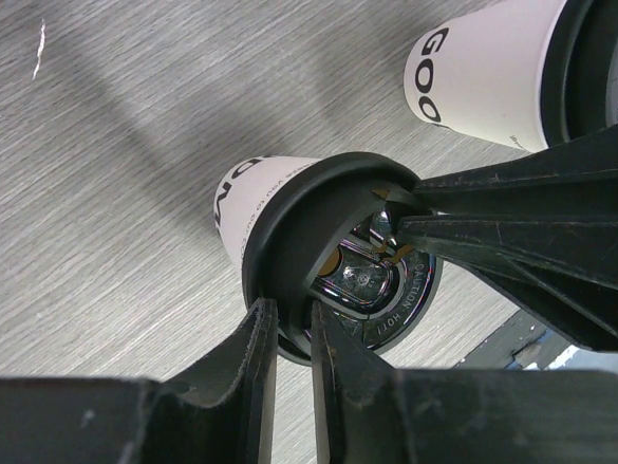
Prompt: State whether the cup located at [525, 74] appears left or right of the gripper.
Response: right

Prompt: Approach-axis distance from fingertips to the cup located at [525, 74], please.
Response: 0.093 m

